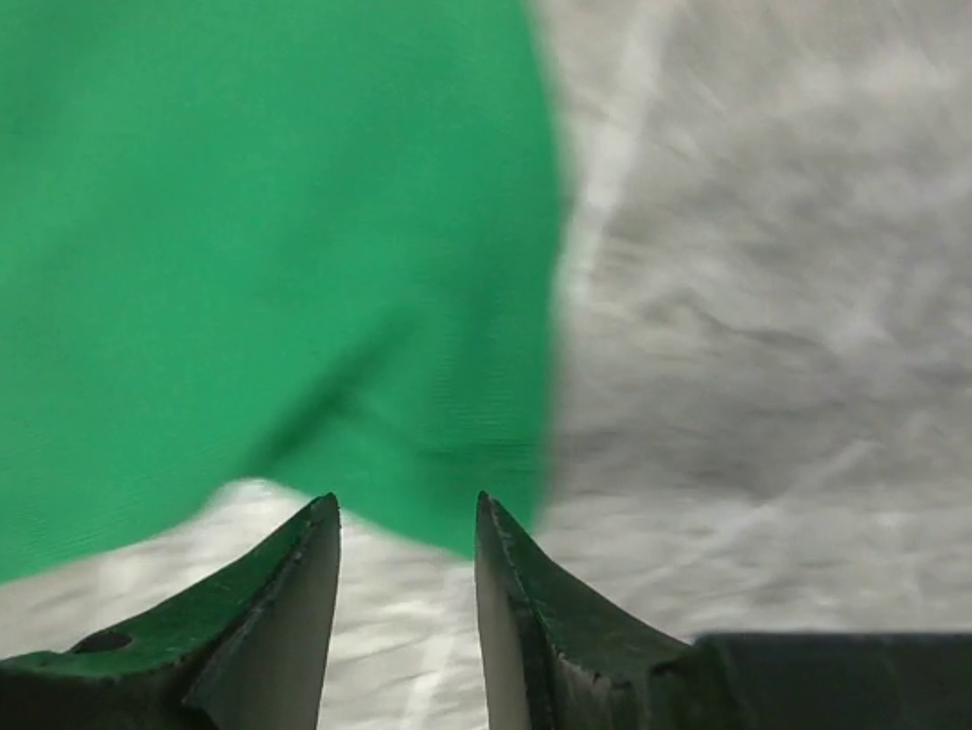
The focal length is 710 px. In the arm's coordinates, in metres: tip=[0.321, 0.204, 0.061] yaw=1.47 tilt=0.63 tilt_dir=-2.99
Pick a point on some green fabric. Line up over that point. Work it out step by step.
Green fabric: pixel (173, 250)
Where the gripper would land: (441, 453)
Gap right in the image ≈ -0.070 m
Gap up in the image ≈ 0.053 m
Image right, in the arm's axes = (cos(yaw), sin(yaw)) = (cos(1.47), sin(1.47)) = (0.101, 0.995)
Image up, in the arm's axes = (-sin(yaw), cos(yaw)) = (-0.995, 0.101)
Move = gap right × image right + gap up × image up = -0.070 × (0.101, 0.995) + 0.053 × (-0.995, 0.101) = (-0.060, -0.064) m
Target = tip + move = (0.321, 0.204) + (-0.060, -0.064) = (0.261, 0.140) m
Distance to move = √((-0.060)² + (-0.064)²) = 0.088 m
Lined up to begin with (within 0.02 m)? 0.088 ≥ 0.02, so no
